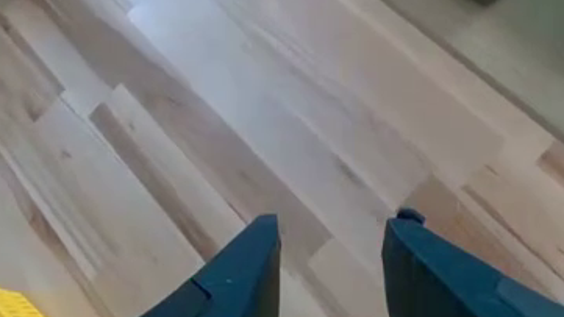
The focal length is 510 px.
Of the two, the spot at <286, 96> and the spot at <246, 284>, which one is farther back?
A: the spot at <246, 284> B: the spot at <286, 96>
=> B: the spot at <286, 96>
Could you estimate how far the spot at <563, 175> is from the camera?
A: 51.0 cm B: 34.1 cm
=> B: 34.1 cm
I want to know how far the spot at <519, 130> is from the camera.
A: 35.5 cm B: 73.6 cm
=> A: 35.5 cm
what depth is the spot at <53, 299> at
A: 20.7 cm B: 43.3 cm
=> B: 43.3 cm
